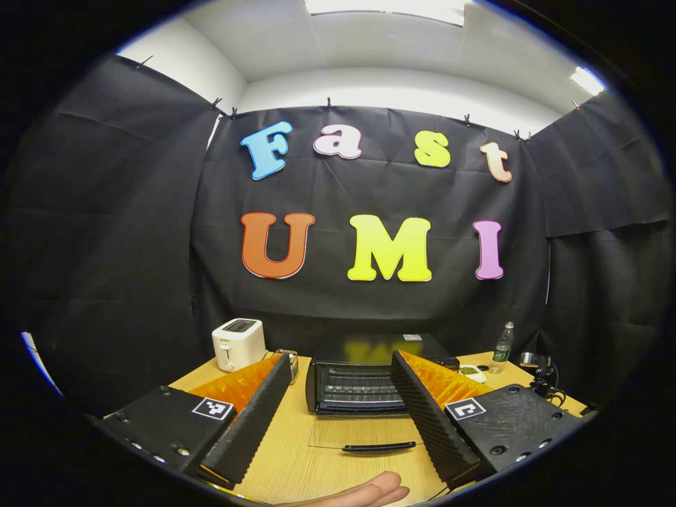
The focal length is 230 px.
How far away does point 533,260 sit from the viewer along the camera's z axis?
744 mm

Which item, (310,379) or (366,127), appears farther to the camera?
(366,127)

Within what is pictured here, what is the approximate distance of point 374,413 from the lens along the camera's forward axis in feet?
1.283

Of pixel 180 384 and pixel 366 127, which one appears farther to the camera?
pixel 366 127

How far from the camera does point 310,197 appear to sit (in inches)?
34.55

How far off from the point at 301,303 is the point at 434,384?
755 mm

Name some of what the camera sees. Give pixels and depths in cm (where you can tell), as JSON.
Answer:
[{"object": "white toaster", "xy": [237, 343], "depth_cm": 54.3}, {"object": "oven", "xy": [354, 377], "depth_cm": 55.1}, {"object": "door handle", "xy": [378, 448]}]

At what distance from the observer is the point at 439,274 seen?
2.635 feet

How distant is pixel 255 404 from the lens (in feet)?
0.247

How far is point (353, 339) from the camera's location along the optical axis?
554 millimetres

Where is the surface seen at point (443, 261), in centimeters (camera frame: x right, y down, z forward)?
(41.3, 3.5, 81.0)

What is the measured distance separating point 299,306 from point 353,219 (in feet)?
1.393

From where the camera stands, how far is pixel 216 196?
846mm

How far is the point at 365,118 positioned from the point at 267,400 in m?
1.205

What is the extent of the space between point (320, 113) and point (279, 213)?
639 millimetres

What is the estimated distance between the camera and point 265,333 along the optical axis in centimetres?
80.0

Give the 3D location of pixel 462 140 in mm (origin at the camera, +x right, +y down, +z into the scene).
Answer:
(625, -660, 881)

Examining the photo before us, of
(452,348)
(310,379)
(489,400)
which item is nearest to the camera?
(489,400)
